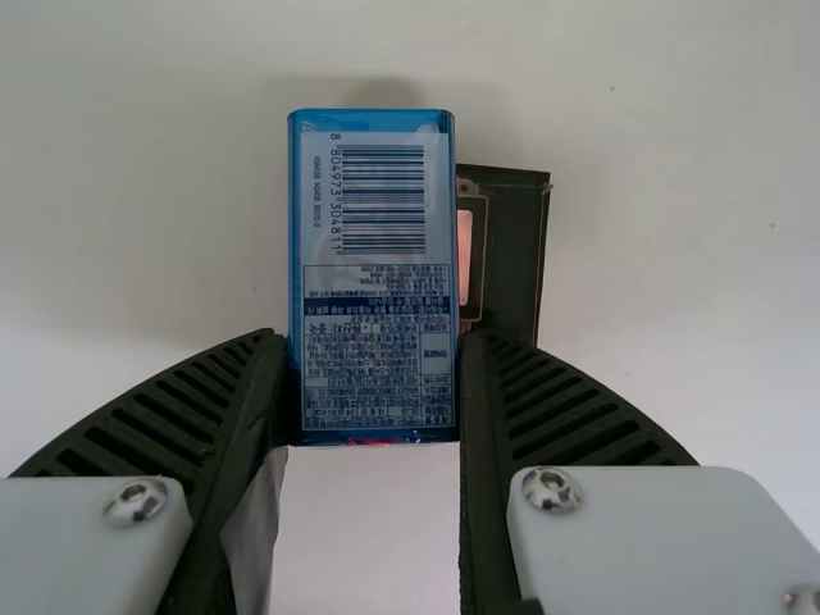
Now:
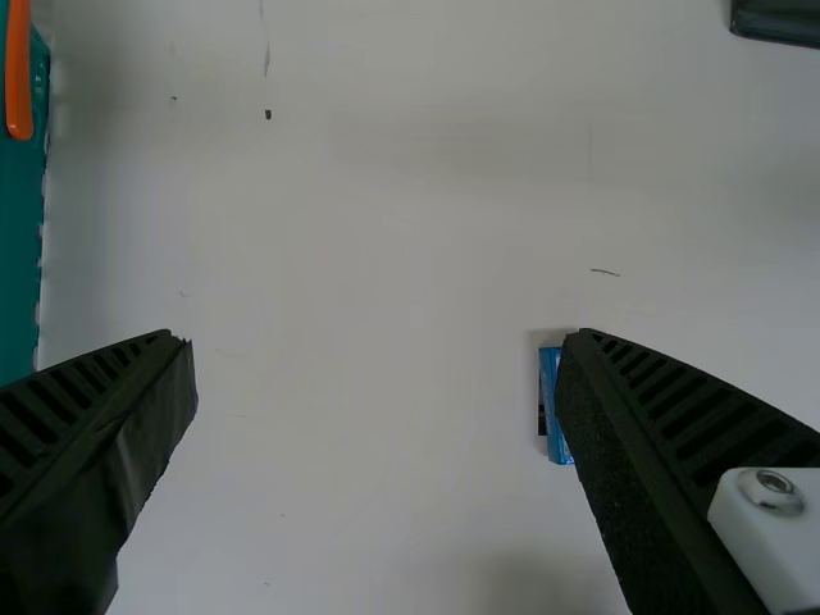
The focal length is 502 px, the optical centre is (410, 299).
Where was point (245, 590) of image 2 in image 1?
out of view
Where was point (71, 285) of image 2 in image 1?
out of view
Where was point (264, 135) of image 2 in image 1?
out of view
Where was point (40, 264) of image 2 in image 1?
out of view
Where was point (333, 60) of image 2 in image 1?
out of view
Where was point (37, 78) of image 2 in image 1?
out of view
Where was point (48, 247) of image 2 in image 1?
out of view
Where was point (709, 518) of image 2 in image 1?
on the gripper
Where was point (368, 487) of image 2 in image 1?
out of view
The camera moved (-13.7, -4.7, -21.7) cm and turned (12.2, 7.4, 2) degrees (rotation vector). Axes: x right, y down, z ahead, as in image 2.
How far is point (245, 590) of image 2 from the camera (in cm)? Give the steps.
In image 1: out of view, so can't triangulate
Estimated depth ≈ 30.4 cm
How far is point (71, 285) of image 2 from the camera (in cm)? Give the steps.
In image 1: out of view, so can't triangulate
Estimated depth ≈ 29.8 cm
